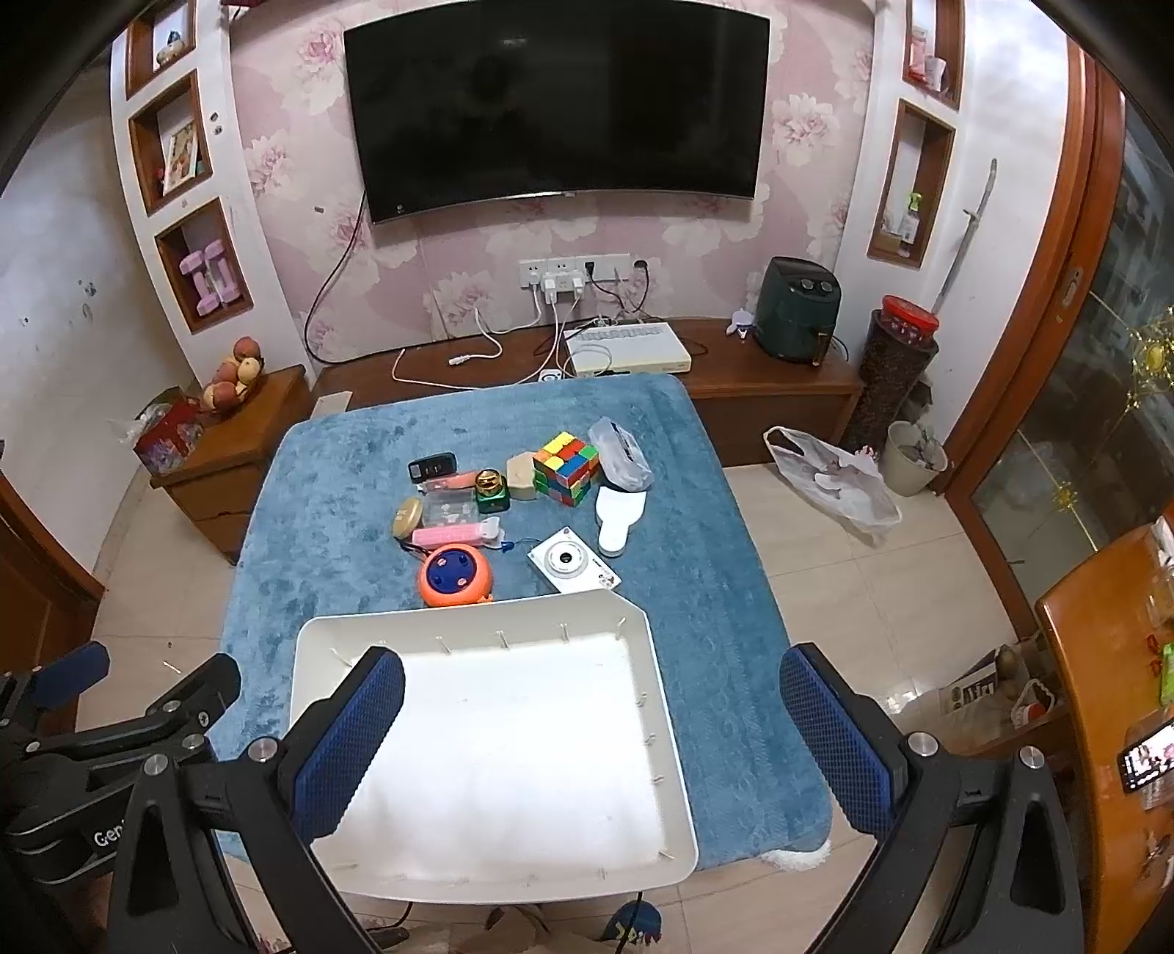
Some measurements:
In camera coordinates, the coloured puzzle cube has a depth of 0.495 metres.
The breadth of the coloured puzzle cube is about 0.071 metres.
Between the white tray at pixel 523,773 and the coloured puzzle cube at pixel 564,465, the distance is 0.318 metres.
